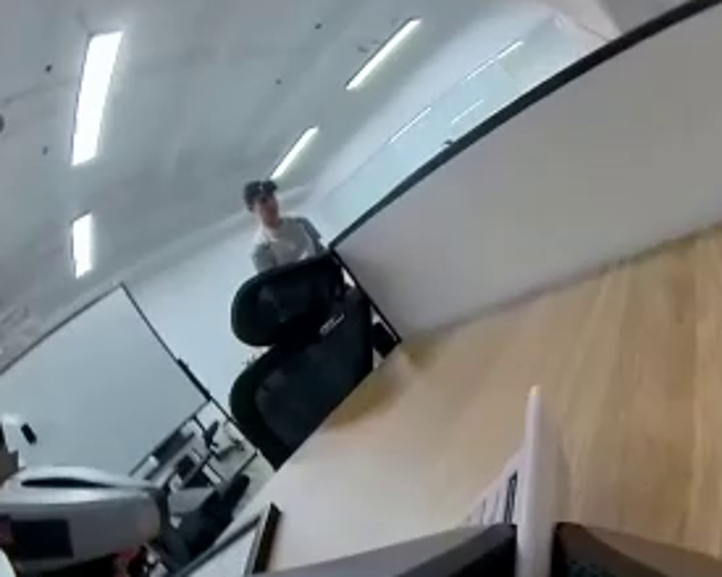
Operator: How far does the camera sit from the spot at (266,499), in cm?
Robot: 56.0 centimeters
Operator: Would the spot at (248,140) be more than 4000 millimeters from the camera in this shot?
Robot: yes
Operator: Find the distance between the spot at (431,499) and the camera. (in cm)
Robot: 29.0 centimeters
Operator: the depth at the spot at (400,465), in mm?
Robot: 378 millimeters
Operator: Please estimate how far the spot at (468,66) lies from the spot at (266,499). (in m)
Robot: 5.592 meters
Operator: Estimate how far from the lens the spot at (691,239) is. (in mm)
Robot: 352 millimeters
